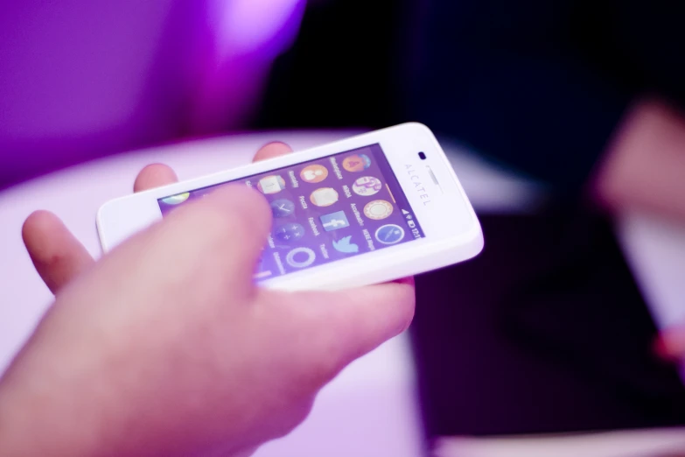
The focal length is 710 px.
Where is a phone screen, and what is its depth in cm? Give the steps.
Pixel: (326, 210)
Edges: (164, 213), (408, 202)
Apparent size = √((408 − 164)² + (213 − 202)²) = 244 px
Actual size ≈ 6.8 cm
Distance from the camera = focal length × actual size / apparent size = 710 × 6.8 / 244 = 19.8 cm
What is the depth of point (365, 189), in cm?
20.5
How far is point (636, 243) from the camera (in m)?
0.252
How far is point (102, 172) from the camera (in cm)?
24.8
